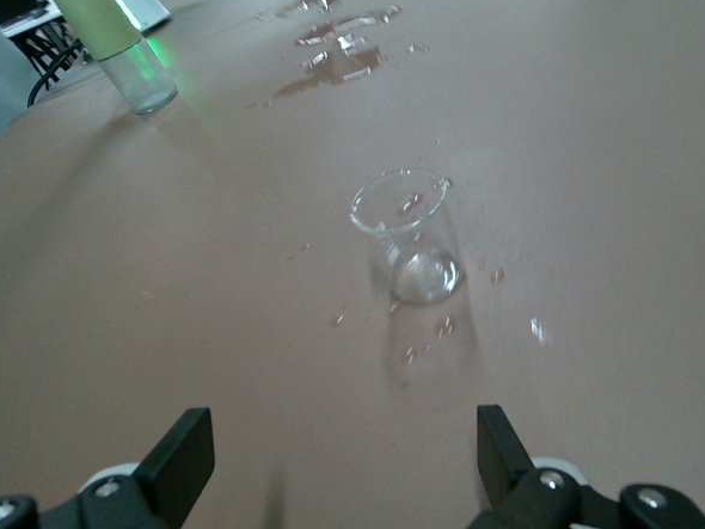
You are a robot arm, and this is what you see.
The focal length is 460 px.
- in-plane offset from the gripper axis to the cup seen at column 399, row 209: Right 3 cm, up 6 cm
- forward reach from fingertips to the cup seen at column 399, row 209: 17 cm
